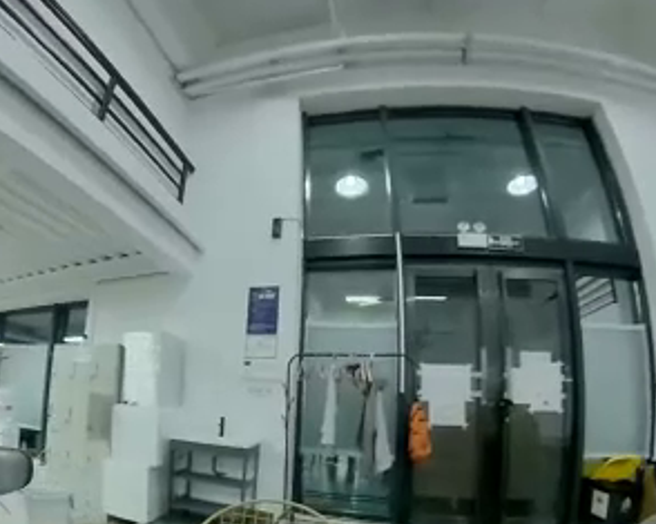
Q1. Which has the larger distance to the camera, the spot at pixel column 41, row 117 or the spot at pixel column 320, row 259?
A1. Of the spot at pixel column 41, row 117 and the spot at pixel column 320, row 259, the one with the larger depth is the spot at pixel column 320, row 259.

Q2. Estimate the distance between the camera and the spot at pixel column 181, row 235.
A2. The range from the camera to the spot at pixel column 181, row 235 is 301 cm.

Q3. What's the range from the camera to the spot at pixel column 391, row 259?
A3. The camera is separated from the spot at pixel column 391, row 259 by 329 cm.

